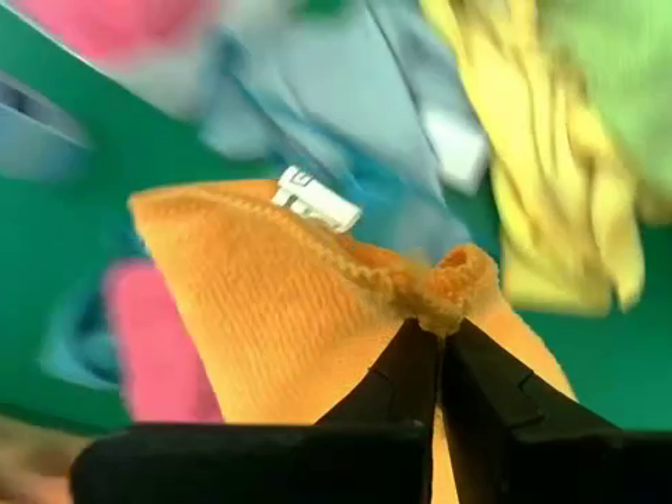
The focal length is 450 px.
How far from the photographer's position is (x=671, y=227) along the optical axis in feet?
0.890

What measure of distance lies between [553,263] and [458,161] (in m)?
0.086

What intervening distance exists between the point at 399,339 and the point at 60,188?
1.068 ft

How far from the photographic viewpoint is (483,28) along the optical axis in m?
0.271

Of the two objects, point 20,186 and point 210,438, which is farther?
point 20,186

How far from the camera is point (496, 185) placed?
272mm

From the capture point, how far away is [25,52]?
1.171ft

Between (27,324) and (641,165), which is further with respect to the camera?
(27,324)

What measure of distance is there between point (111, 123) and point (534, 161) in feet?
0.951

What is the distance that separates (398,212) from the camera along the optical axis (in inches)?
11.16

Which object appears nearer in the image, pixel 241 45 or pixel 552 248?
pixel 552 248

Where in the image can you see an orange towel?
(296, 321)

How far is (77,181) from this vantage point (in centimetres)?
33.4

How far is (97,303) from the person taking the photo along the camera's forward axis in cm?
28.7

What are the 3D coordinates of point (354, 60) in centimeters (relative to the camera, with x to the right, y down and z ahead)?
(1.3, -12.5, 29.6)

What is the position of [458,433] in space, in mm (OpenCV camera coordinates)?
(22, 32, 79)

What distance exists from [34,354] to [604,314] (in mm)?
372

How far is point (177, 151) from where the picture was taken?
1.077 feet
